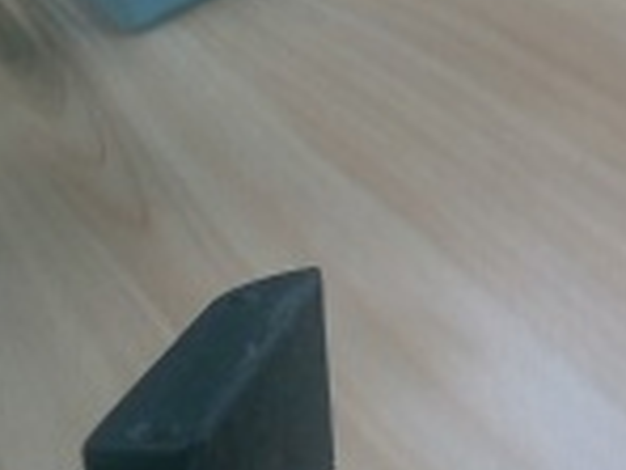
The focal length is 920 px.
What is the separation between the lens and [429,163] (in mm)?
276

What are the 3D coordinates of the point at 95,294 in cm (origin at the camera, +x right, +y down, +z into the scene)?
(-5.9, 1.7, 28.0)

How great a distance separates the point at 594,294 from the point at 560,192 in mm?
39

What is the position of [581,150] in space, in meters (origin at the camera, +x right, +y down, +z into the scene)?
(0.077, -0.025, 0.260)

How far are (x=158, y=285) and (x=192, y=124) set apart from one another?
0.072 metres

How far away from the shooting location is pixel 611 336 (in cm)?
21.1

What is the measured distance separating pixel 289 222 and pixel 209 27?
4.75 inches

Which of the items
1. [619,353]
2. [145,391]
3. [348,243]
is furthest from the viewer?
[348,243]

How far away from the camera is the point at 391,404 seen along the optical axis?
0.220 metres

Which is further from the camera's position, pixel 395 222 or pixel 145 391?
pixel 395 222

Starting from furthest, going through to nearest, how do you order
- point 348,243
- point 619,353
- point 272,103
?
point 272,103 → point 348,243 → point 619,353

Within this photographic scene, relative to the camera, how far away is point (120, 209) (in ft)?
1.000

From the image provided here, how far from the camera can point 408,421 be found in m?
0.215

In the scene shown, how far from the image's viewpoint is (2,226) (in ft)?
1.038

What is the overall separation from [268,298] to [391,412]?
0.128m

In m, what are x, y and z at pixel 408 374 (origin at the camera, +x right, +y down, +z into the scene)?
(0.023, 0.034, 0.225)

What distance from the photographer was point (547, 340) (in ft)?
0.712

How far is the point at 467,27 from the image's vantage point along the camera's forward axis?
0.320 m

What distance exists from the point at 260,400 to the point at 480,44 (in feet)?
0.815

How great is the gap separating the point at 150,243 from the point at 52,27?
0.486ft

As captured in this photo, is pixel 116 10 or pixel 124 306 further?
pixel 116 10

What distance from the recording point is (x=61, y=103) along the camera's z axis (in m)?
0.357

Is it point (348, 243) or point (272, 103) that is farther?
point (272, 103)
